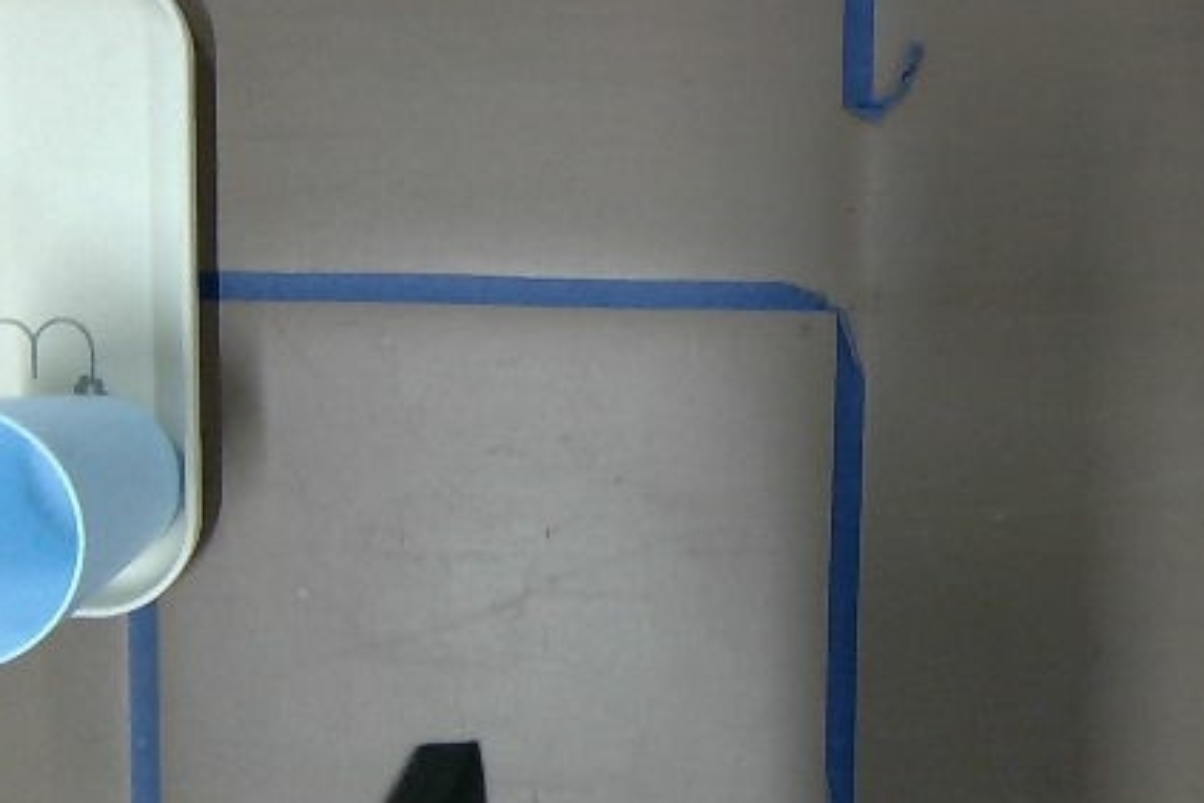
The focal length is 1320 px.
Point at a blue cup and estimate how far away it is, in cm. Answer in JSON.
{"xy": [15, 499], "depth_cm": 43.8}
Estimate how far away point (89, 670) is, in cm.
45.6
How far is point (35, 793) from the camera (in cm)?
46.0
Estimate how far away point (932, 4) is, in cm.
43.7
